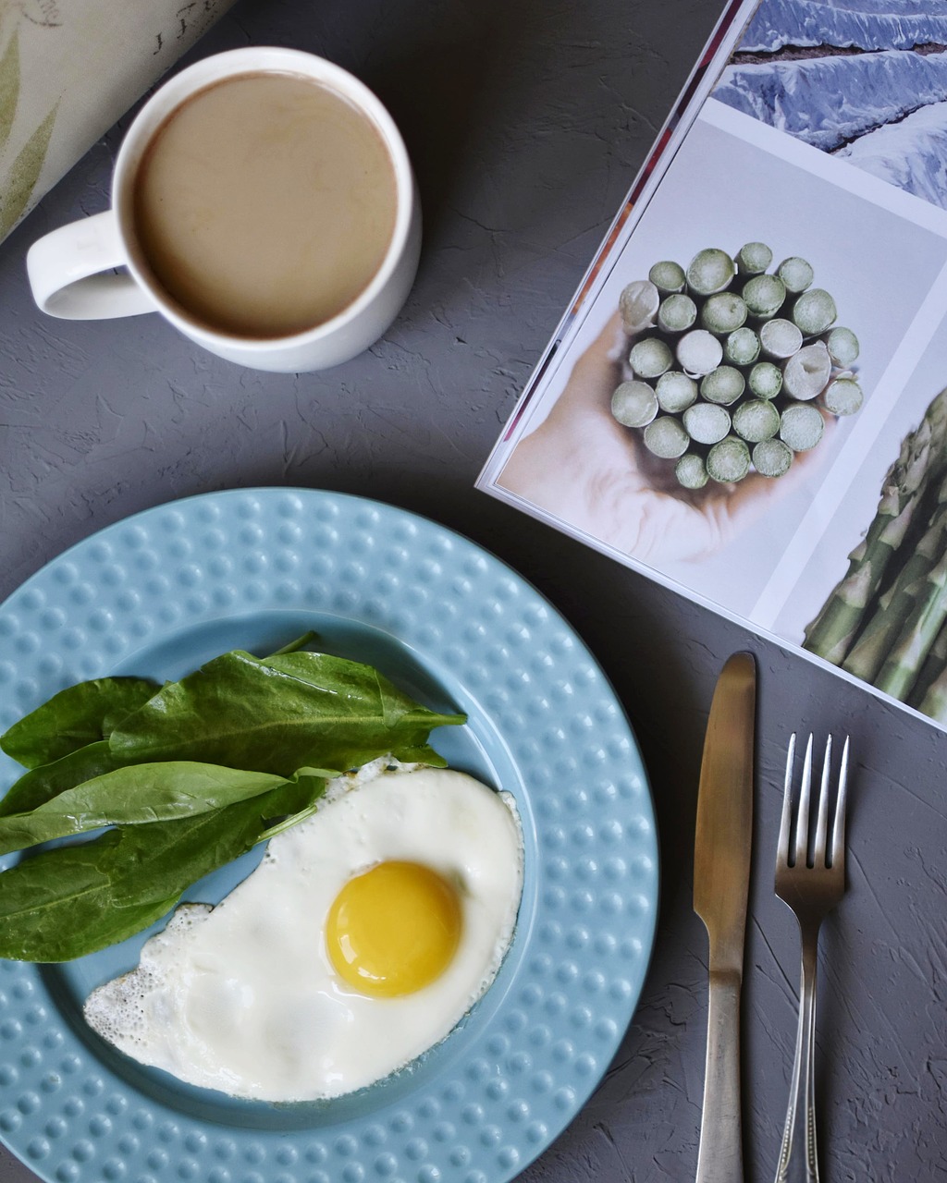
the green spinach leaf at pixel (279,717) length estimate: 11 centimeters
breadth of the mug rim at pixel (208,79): 8 centimeters
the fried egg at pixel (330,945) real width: 8 centimeters
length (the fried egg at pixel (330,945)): 15 centimeters
